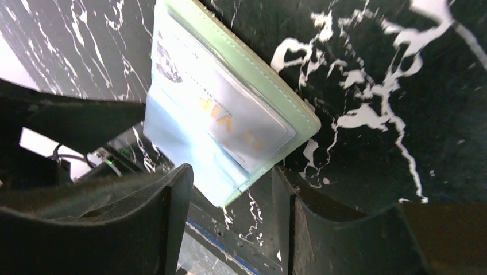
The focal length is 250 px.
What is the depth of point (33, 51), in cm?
36.4
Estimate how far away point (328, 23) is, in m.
0.085
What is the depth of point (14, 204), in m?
0.126
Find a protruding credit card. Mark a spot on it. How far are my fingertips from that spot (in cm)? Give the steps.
Where the fingertips would meet: at (230, 169), depth ≈ 14.9 cm
Protruding credit card: at (242, 123), depth ≈ 13.4 cm
Ahead = object depth − fingertip depth = 13.4 − 14.9 = -1.5 cm
Right of the fingertips ≈ 0.7 cm
Down from the fingertips ≈ -2.7 cm
Distance = √(ahead² + right² + down²) = √((-1.5)² + 0.7² + (-2.7)²) = 3.2 cm
